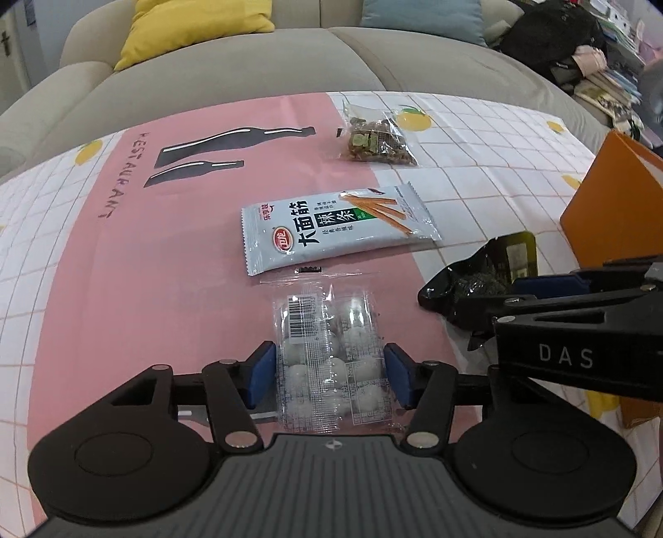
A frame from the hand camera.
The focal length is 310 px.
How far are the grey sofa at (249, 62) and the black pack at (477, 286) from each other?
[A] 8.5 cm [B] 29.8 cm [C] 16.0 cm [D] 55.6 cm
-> D
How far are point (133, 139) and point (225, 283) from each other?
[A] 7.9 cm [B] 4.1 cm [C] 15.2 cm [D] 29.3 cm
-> D
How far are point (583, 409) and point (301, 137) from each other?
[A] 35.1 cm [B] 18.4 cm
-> A
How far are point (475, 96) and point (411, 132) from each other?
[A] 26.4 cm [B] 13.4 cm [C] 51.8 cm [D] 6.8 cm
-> A
